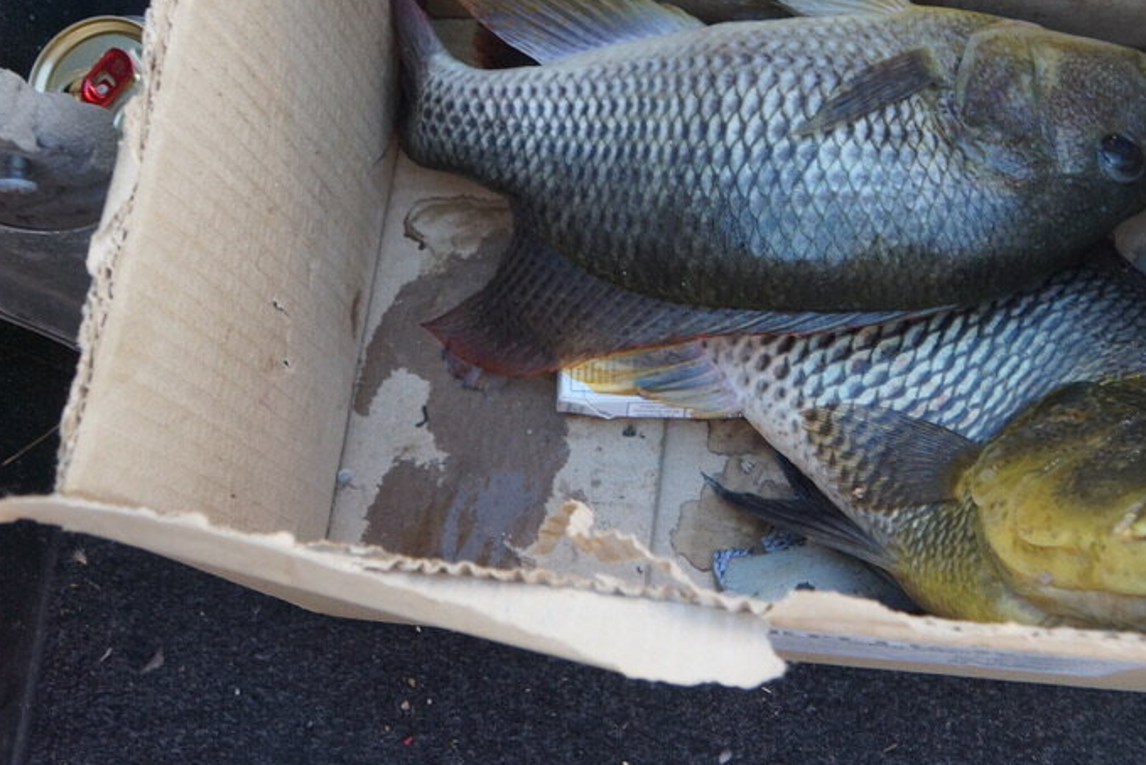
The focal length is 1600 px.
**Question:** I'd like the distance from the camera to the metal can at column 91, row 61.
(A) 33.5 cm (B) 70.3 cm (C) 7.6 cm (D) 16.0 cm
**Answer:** B

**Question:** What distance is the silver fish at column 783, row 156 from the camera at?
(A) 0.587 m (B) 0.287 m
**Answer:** A

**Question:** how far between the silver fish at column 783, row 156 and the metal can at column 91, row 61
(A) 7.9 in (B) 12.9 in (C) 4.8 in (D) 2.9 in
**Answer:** B

